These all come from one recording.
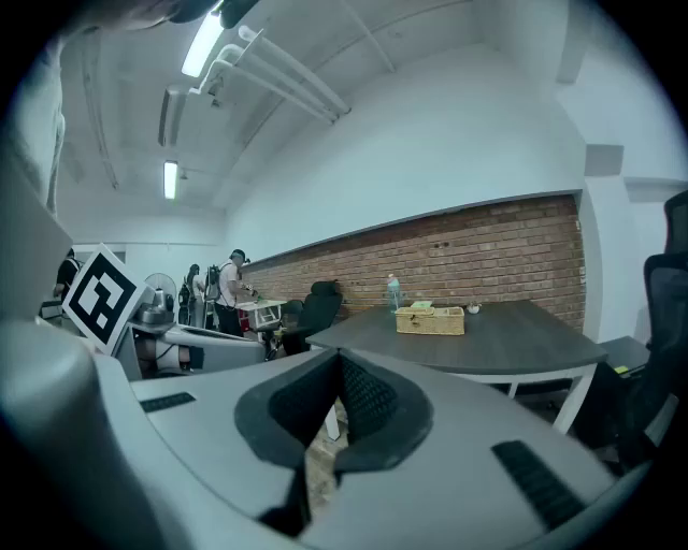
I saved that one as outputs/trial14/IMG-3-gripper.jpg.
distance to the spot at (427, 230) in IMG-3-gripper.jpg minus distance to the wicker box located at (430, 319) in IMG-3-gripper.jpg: 0.50 metres
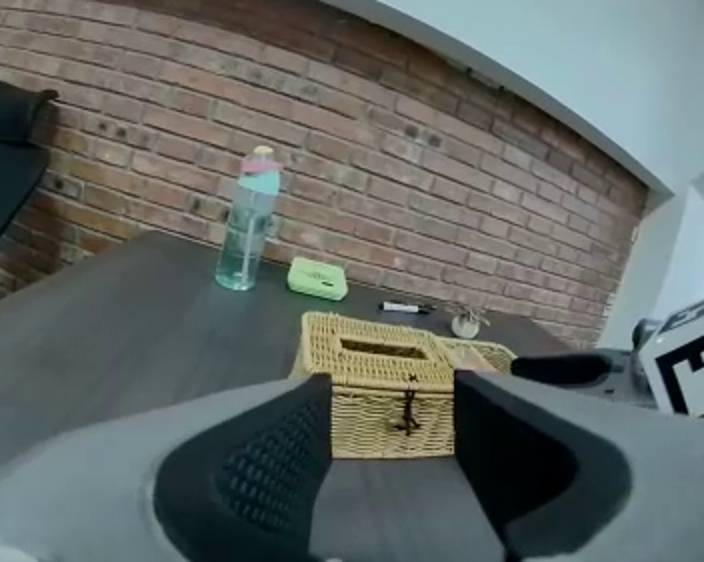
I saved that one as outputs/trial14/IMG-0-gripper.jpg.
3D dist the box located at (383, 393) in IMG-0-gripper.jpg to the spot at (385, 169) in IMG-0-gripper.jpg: 0.63 metres
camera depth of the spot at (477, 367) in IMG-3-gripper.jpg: 0.36 metres
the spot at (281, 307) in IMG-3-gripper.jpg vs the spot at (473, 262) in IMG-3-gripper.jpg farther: the spot at (281, 307) in IMG-3-gripper.jpg
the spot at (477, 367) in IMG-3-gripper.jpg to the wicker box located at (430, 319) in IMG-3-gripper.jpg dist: 0.31 metres
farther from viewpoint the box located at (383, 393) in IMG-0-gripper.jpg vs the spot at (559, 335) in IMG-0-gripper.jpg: the spot at (559, 335) in IMG-0-gripper.jpg
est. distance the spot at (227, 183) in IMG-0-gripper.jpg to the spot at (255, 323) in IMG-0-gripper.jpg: 0.41 metres
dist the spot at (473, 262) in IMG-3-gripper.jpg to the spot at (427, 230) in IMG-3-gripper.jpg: 0.41 metres
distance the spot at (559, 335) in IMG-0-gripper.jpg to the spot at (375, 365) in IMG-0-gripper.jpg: 1.11 metres
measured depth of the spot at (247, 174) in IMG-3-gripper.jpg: 2.65 metres
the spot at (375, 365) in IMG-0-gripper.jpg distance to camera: 0.30 metres
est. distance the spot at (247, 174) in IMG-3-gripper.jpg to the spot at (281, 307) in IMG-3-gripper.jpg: 2.66 metres
